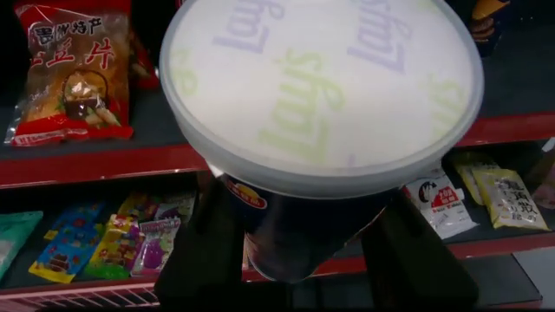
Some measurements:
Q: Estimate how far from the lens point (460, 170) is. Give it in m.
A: 0.849 m
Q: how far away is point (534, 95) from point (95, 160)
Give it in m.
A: 0.659 m
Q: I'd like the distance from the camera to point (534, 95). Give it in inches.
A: 17.0 in
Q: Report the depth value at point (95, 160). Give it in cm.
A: 39.5 cm
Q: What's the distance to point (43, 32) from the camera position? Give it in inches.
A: 17.1 in
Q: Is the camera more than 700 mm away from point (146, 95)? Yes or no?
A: no
